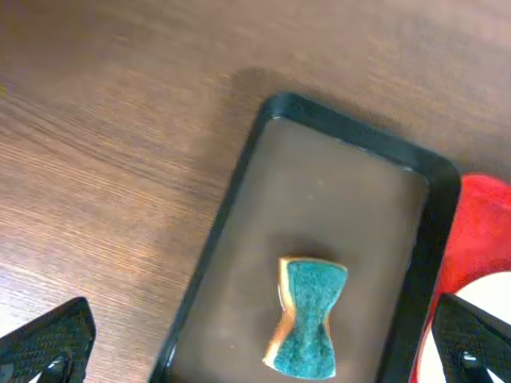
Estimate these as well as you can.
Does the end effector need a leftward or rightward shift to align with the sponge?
right

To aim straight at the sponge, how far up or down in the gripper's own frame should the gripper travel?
down by 16.0 cm

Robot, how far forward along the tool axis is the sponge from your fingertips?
11.4 cm

